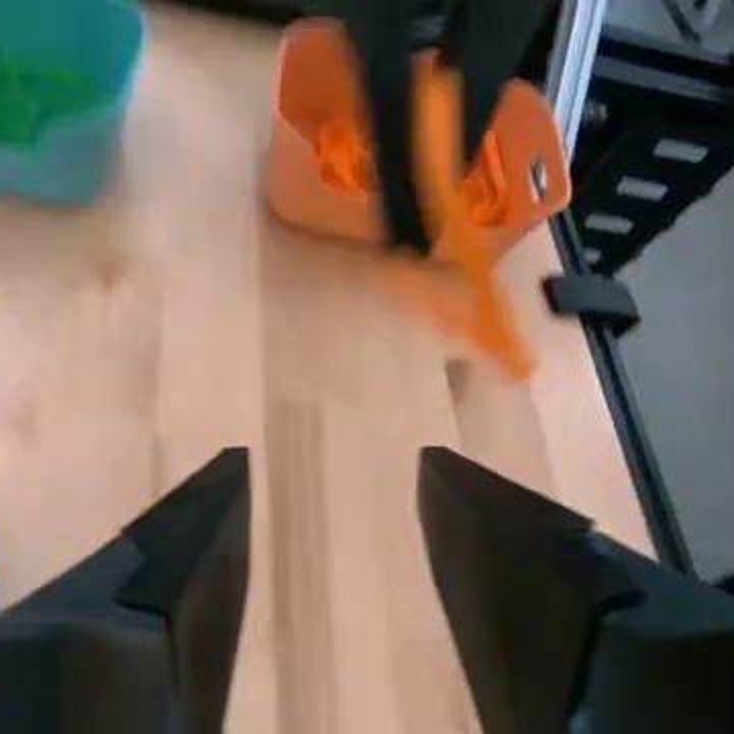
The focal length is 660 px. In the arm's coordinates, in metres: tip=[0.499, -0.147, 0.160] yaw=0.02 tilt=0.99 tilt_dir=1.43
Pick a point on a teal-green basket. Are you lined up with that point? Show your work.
Teal-green basket: pixel (80, 33)
Spot straight below the gripper: (196, 679)
Gap right in the image ~ -0.090 m
Gap up in the image ~ 0.288 m
Image right, in the arm's axes = (cos(yaw), sin(yaw)) = (cos(0.02), sin(0.02)) = (1.000, 0.020)
Image up, in the arm's axes = (-sin(yaw), cos(yaw)) = (-0.020, 1.000)
Move = gap right * image right + gap up * image up = -0.090 * (1.000, 0.020) + 0.288 * (-0.020, 1.000) = (-0.096, 0.286) m
Goal = tip + move = (0.499, -0.147) + (-0.096, 0.286) = (0.403, 0.139) m
Distance to move = sqrt((-0.096)**2 + 0.286**2) = 0.302 m
Lined up (within 0.02 m)? 0.302 >= 0.02, so no
